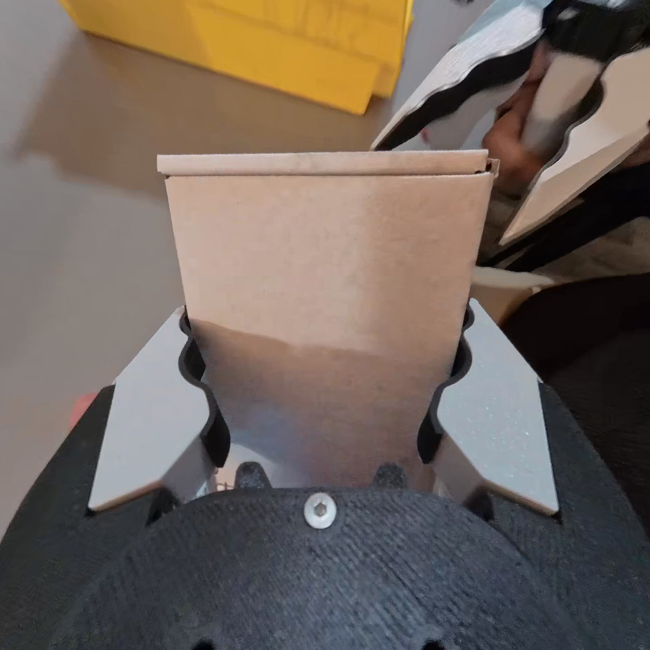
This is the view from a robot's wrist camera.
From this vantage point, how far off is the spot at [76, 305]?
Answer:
Its depth is about 203mm.
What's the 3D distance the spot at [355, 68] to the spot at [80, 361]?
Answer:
About 309mm.
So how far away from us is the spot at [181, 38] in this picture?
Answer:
It's about 229mm away.
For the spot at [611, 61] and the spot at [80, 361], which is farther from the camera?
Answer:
The spot at [80, 361] sits farther back.
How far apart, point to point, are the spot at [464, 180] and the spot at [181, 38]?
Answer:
Somewhere around 298mm.
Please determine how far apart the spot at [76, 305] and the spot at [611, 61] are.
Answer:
About 337mm, straight-line.
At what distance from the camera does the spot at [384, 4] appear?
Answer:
The camera is 178mm from the spot at [384, 4].
